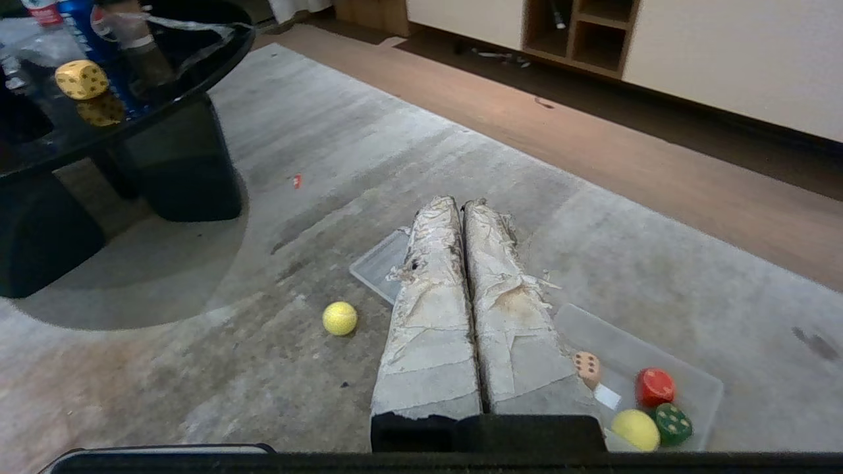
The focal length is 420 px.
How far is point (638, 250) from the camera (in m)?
0.936
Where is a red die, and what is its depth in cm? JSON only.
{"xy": [654, 386], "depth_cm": 67.0}
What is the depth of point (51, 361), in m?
0.861
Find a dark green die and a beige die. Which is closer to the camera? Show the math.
Dark green die: at (671, 422), depth ~ 62.7 cm
Beige die: at (587, 368), depth ~ 70.2 cm
Compare the depths: 62.7 < 70.2
Closer: dark green die
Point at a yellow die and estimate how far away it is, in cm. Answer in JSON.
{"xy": [81, 79], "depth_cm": 70.4}
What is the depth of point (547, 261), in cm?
93.3
